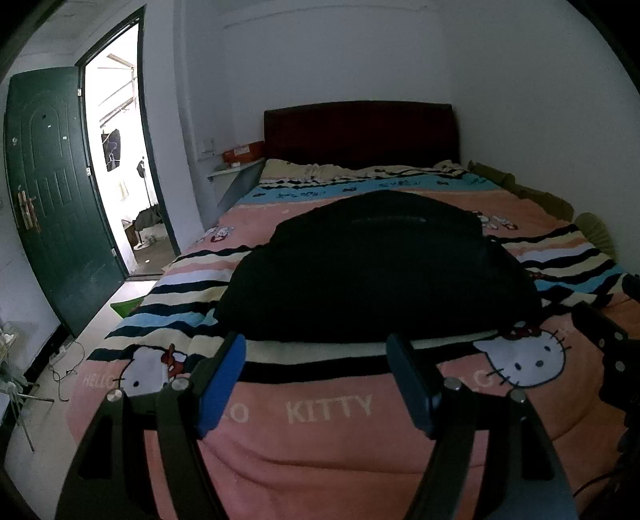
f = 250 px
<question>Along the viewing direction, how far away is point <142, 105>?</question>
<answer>95.2 cm.</answer>
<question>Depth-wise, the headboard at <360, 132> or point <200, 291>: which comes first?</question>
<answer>Point <200, 291>.</answer>
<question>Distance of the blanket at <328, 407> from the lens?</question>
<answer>24.0 cm.</answer>
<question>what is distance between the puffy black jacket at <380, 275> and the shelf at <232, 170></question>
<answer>139.6 cm.</answer>
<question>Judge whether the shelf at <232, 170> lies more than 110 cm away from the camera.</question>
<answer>Yes.</answer>
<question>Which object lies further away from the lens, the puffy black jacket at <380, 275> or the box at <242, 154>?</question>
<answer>The box.</answer>
